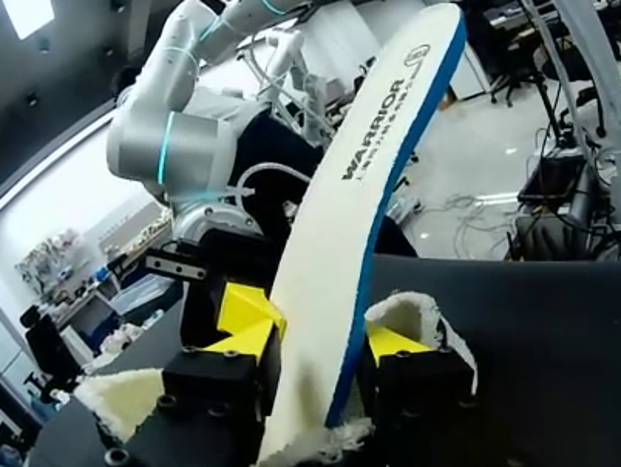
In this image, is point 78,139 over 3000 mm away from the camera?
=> yes
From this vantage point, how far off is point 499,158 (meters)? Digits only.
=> 1.935
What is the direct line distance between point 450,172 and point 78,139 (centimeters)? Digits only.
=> 454.8
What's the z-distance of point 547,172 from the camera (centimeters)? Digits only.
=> 86.2
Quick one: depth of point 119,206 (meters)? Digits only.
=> 3.952
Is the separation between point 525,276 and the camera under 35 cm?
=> yes
